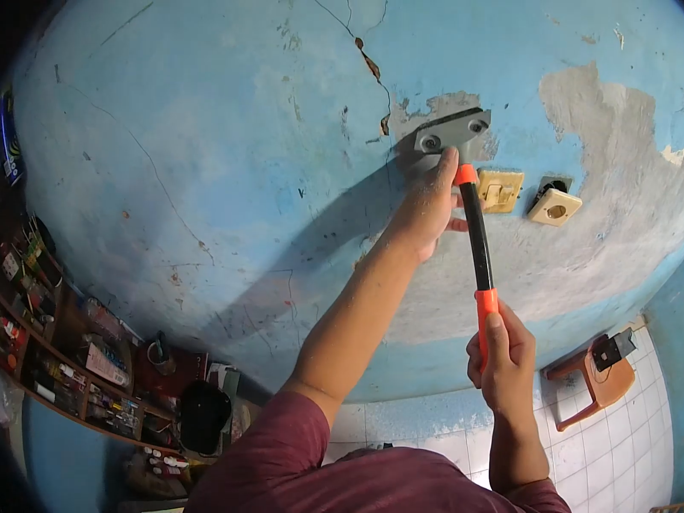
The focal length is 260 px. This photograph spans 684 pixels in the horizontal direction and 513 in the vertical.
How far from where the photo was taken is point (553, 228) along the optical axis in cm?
38.8

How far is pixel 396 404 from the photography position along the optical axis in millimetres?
1358

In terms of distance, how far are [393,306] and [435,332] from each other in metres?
0.432

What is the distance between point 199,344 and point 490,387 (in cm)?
85.1

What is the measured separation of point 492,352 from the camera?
0.222 m

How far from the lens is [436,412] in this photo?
1302 mm

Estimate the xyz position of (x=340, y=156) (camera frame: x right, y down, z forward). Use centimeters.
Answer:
(-0.3, -12.5, 31.4)

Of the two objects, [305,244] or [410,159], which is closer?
[410,159]

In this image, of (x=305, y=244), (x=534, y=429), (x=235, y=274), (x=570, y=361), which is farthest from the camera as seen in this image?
(x=570, y=361)

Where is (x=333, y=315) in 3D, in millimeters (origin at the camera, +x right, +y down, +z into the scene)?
(-10, 72, 314)

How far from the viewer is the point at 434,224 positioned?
9.87 inches

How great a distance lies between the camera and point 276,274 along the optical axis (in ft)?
1.605

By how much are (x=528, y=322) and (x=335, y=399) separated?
69.8cm

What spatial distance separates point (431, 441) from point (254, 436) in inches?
55.27

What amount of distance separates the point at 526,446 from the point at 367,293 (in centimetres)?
28.7

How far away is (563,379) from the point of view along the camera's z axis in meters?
1.194

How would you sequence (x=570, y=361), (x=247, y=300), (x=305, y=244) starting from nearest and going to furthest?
(x=305, y=244) < (x=247, y=300) < (x=570, y=361)

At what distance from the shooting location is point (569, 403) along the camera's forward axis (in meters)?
1.099

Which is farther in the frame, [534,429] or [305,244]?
[305,244]

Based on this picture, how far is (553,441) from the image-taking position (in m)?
0.950

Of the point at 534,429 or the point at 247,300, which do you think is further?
the point at 247,300

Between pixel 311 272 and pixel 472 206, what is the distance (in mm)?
312

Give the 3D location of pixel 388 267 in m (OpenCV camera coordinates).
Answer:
(0.049, 0.012, 0.277)
